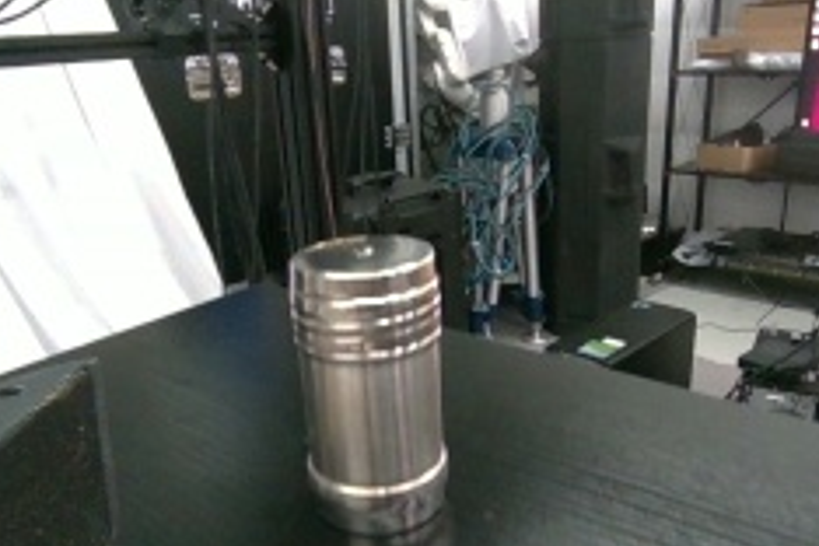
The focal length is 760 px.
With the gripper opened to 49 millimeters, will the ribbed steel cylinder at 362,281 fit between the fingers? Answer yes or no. yes
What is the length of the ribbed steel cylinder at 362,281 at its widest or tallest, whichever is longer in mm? 85 millimeters
